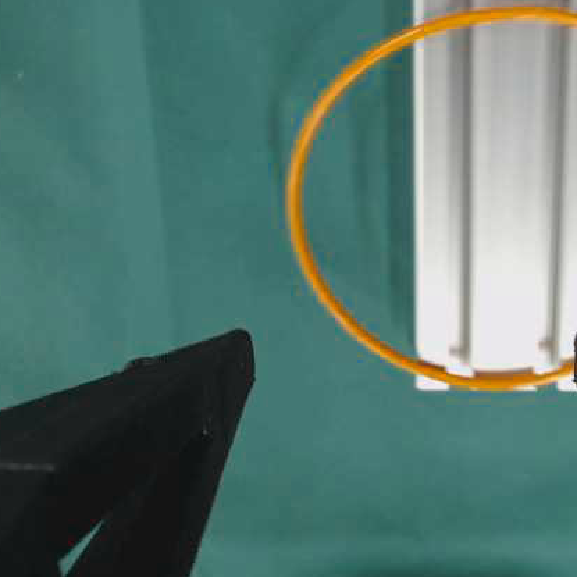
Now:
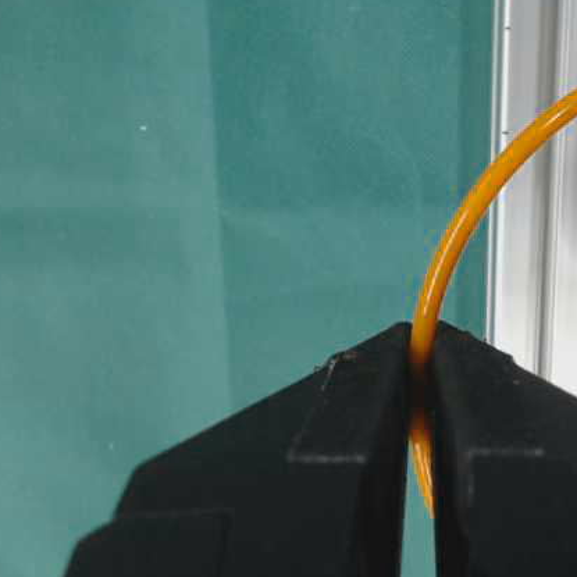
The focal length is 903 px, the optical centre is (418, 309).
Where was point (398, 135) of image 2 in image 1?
out of view
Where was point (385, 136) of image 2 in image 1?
out of view
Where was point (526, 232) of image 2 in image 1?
out of view
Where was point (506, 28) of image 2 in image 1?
out of view
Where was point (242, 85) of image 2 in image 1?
out of view
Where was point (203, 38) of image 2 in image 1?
out of view
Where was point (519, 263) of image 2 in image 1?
out of view
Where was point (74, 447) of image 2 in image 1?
out of view
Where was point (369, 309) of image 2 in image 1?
out of view
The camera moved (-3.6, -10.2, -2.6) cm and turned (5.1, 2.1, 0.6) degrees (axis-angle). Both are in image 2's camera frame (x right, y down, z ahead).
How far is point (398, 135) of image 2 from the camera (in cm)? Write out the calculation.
Same point in image 1: out of view, so can't triangulate
Depth by eye ~ 29.9 cm
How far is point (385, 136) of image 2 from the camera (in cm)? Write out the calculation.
Same point in image 1: out of view, so can't triangulate
Depth by eye ~ 29.9 cm
